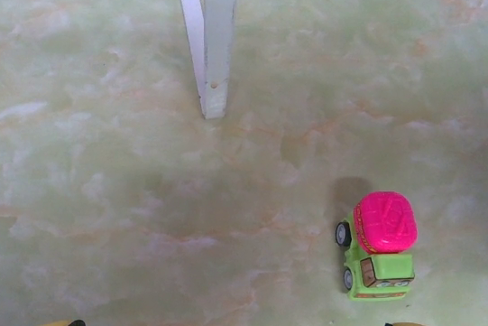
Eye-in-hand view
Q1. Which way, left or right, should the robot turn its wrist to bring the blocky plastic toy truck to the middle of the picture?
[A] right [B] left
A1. A

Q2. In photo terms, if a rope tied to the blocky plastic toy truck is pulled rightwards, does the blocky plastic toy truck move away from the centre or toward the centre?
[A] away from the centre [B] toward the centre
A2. A

